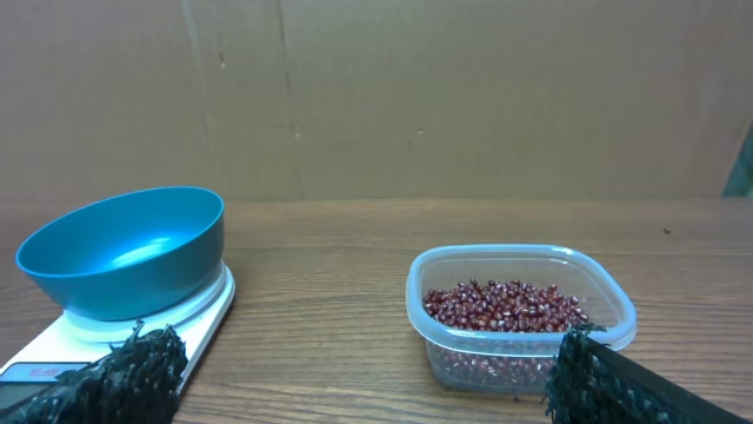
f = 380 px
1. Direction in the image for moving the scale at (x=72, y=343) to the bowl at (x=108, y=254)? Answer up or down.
up
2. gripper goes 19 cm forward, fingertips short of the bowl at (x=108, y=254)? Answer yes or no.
yes
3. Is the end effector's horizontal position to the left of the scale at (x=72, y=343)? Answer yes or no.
no
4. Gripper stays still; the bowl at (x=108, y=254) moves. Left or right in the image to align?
right
